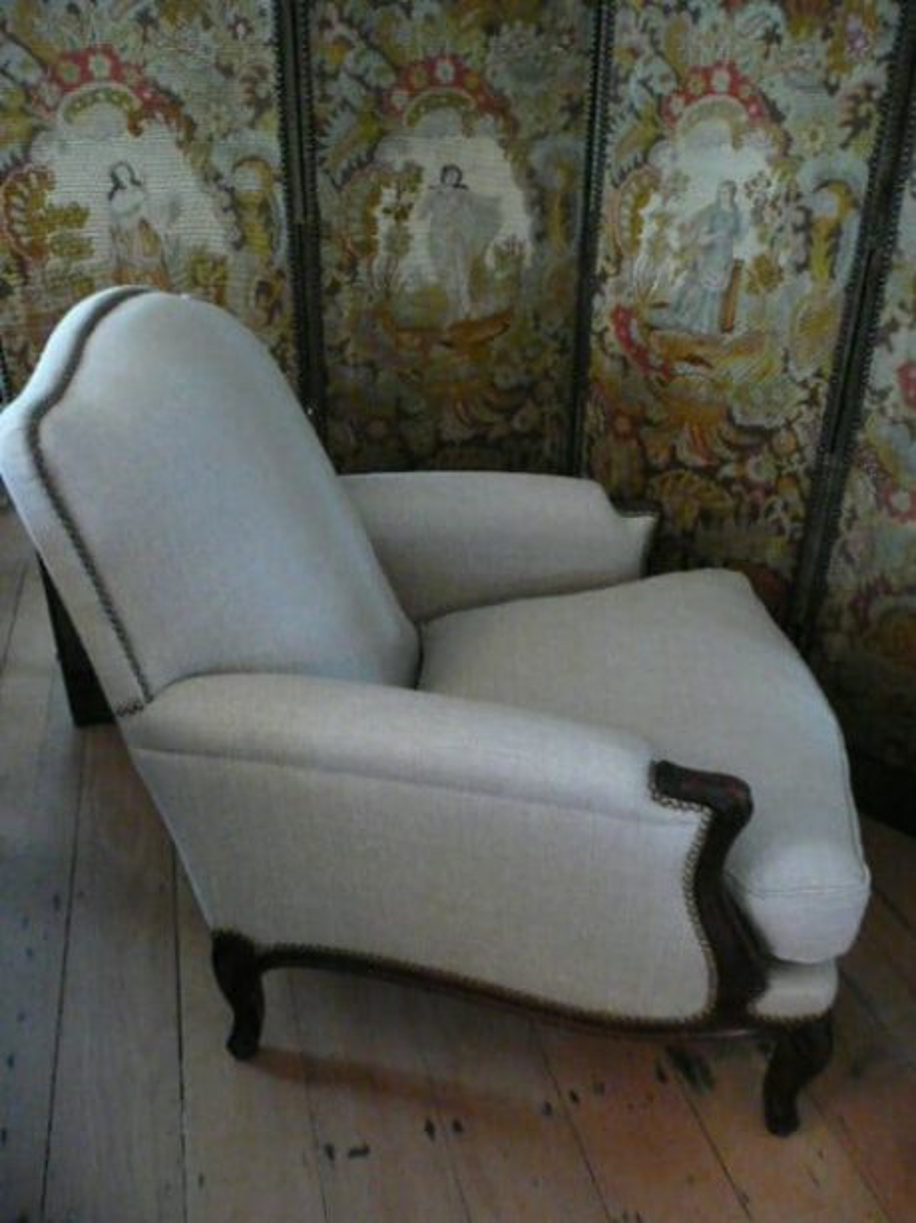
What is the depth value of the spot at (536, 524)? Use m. 2.06
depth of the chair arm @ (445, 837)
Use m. 1.51
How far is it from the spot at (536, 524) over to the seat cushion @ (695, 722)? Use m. 0.47
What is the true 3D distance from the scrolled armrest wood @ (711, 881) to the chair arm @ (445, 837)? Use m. 0.28
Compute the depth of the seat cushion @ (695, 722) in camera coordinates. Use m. 1.70
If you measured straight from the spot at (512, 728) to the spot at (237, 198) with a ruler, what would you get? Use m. 1.06
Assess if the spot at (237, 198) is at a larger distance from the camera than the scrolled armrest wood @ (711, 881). Yes.
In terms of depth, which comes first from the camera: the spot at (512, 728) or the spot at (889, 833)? spot at (512, 728)
